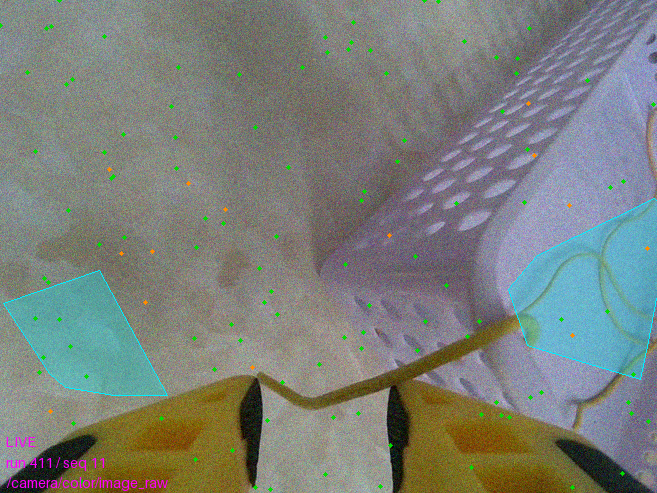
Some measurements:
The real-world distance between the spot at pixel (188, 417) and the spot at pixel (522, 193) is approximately 0.084 m.
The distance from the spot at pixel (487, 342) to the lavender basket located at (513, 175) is 0.043 m.
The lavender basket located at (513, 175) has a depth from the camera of 0.099 m.
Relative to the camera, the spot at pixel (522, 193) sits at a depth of 0.092 m.
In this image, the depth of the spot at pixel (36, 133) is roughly 0.112 m.
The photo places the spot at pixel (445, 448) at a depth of 0.062 m.
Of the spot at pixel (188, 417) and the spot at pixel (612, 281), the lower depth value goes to the spot at pixel (188, 417).
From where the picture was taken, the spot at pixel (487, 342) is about 0.081 m away.
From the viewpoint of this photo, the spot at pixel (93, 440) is 0.064 m away.
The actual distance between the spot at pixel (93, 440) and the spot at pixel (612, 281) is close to 0.316 m.
